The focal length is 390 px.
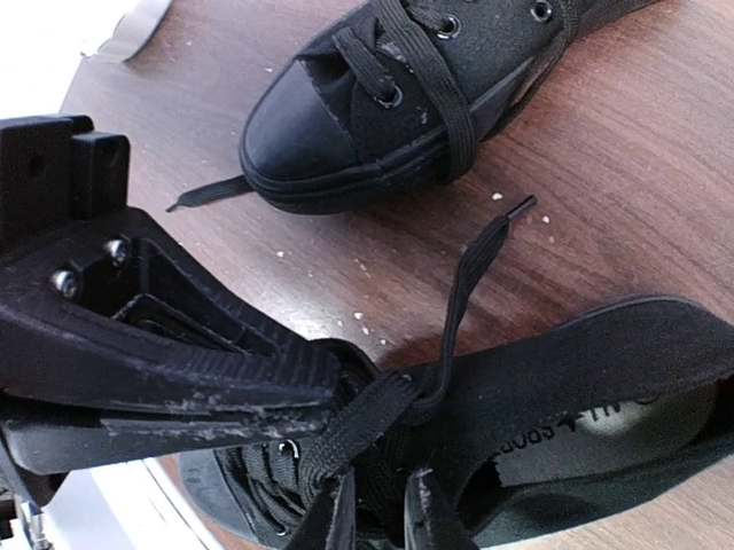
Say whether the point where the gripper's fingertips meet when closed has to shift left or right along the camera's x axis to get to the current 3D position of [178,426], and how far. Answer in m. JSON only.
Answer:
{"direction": "left", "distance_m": 0.041}

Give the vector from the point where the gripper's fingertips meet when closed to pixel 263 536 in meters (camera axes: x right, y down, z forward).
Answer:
(-0.050, 0.063, 0.049)

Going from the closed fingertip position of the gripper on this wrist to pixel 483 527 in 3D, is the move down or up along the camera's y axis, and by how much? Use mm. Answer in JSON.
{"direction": "down", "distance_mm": 22}

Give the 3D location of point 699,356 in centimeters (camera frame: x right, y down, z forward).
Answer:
(7.2, 1.9, 6.3)

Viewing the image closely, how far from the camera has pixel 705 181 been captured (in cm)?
10.8

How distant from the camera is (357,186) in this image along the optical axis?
0.140 meters

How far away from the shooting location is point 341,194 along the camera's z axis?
0.470ft

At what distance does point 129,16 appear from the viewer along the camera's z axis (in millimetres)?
262

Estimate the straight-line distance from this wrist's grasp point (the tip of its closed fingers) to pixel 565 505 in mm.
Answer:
58

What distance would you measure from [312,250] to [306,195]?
46 mm

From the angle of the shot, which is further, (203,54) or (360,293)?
(203,54)

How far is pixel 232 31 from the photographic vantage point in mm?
236

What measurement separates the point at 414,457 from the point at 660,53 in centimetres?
18.2

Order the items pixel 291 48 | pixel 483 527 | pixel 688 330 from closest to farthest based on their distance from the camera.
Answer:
1. pixel 688 330
2. pixel 483 527
3. pixel 291 48

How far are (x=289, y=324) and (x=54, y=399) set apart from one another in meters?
0.136

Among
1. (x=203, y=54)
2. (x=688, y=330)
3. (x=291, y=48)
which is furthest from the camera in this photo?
(x=203, y=54)

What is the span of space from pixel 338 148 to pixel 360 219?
48mm

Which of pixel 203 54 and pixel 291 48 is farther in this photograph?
pixel 203 54

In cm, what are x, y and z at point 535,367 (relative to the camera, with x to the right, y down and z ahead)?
(4.1, 2.4, 9.1)

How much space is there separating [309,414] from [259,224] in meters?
0.144

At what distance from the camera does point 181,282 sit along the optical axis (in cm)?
9.2

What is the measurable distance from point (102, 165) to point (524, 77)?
14.0 cm

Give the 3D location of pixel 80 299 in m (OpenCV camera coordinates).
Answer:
(-0.062, 0.006, 0.067)

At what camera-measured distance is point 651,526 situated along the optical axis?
0.106 meters

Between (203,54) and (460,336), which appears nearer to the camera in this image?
(460,336)

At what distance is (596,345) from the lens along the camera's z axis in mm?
83

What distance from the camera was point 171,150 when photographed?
25.3 centimetres
